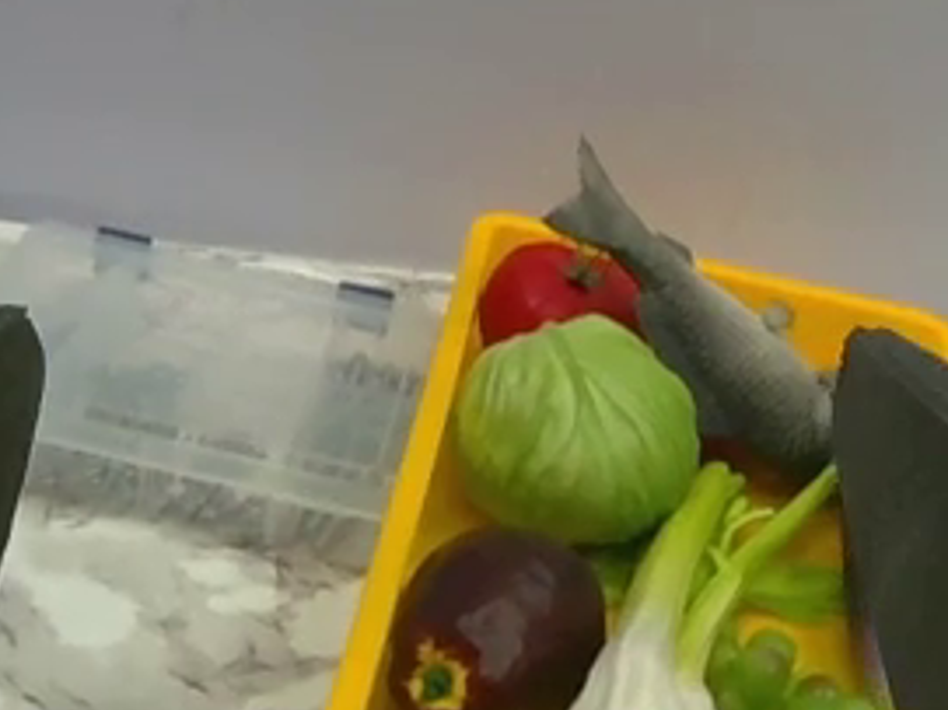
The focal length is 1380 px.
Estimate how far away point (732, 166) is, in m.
0.734
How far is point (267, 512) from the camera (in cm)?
53.8
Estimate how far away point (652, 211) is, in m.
0.745
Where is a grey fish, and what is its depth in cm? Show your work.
Position in the image: (757, 393)
Endpoints: (579, 148), (814, 470)
Span in pixels = sqrt((814 - 579)^2 + (470 - 148)^2) = 399 px
Physical span: about 17.9 cm
Distance = focal length * physical span / span in pixels = 1380 * 17.9 / 399 = 61.9 cm
